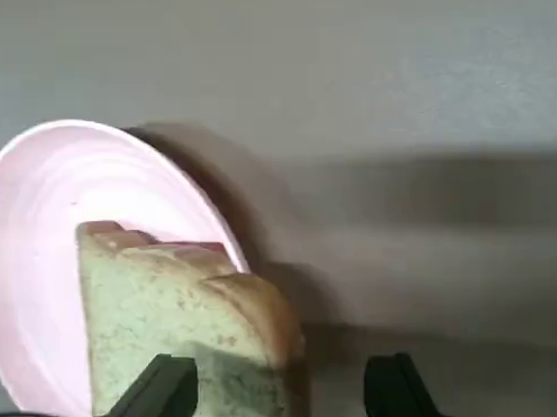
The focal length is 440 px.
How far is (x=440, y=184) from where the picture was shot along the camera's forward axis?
6.49 inches

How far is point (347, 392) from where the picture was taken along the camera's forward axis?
197mm

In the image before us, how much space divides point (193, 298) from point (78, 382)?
0.156m

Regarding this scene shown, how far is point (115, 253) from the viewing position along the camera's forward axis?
208 mm

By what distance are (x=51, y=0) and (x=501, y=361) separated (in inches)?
11.08

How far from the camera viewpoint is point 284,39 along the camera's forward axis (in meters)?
0.186

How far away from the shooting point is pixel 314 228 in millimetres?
192

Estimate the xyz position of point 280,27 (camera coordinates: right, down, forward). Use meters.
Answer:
(0.001, -0.076, 0.186)

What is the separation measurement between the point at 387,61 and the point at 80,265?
180mm

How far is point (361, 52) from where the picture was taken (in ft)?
0.564

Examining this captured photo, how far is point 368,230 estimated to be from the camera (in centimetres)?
18.1

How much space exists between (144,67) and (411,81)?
0.132 meters

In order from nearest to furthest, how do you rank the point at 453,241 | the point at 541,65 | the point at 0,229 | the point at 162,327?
1. the point at 541,65
2. the point at 453,241
3. the point at 162,327
4. the point at 0,229

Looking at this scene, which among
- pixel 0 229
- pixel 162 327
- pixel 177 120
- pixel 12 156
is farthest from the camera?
pixel 0 229

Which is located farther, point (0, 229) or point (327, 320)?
point (0, 229)

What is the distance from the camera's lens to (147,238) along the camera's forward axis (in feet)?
0.740

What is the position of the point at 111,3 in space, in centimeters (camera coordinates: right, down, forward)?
(-8.2, -10.1, 22.5)

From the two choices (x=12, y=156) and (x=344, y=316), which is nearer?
(x=344, y=316)

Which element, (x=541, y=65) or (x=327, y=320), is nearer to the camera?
(x=541, y=65)

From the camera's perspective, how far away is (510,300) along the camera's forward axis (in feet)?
0.520

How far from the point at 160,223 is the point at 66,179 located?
2.48 inches

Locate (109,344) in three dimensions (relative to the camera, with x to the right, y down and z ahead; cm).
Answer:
(-8.3, 6.8, 21.8)

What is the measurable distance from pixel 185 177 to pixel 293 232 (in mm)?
53
